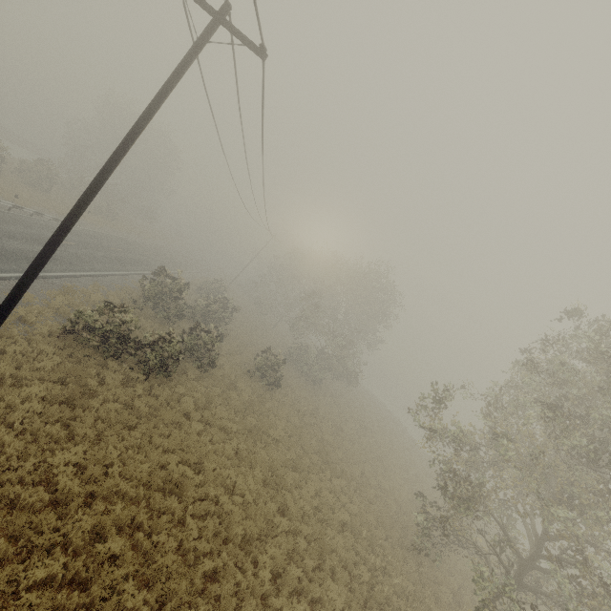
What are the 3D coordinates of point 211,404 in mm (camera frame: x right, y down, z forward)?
(-5084, 5342, 16516)

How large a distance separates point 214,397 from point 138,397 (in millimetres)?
4398

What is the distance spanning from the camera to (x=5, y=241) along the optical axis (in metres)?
17.0

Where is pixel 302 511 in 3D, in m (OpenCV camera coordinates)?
(-0.14, 8.49, 12.60)

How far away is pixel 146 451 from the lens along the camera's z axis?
10664 millimetres

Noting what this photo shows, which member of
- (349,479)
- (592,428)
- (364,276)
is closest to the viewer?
(592,428)

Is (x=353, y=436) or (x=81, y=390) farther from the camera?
(x=353, y=436)

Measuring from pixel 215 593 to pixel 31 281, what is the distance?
9.24 m

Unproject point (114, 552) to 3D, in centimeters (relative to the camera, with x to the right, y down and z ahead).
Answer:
(-455, 587, 727)

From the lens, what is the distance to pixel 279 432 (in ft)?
57.9

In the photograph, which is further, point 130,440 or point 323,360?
point 323,360

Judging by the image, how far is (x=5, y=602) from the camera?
5680 mm

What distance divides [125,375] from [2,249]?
10185mm

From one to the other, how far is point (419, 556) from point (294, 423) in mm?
9587

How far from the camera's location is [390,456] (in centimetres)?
2777

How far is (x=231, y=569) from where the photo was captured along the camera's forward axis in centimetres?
846

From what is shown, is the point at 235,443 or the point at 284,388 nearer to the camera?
the point at 235,443

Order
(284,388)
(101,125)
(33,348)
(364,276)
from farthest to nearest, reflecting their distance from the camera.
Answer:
(101,125)
(364,276)
(284,388)
(33,348)

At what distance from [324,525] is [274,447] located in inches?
173
